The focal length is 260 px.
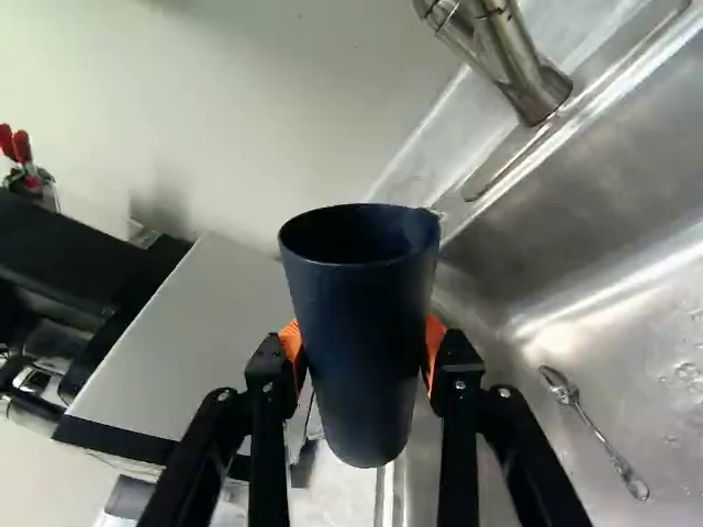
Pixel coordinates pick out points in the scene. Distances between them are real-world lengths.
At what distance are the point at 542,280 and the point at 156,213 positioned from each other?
772mm

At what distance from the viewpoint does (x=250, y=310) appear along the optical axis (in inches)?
18.70

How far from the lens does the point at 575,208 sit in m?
0.305

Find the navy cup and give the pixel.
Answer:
(364, 329)

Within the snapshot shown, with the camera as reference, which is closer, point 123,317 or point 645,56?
point 645,56

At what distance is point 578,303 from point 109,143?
0.835 m

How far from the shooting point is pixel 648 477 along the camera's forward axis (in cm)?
25.4

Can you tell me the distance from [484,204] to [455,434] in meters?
0.301

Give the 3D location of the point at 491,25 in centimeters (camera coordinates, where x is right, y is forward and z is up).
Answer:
(10.3, 20.2, 19.7)

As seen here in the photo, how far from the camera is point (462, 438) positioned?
0.101m

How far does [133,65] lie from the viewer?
0.385 m

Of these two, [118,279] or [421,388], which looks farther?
[118,279]

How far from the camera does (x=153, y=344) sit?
14.57 inches

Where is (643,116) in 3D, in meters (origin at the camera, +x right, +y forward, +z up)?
(0.265, 0.236, 0.149)

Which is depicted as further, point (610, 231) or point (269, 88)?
point (269, 88)

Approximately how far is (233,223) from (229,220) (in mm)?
11

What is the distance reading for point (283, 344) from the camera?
0.145 m

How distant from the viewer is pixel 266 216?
0.568 m
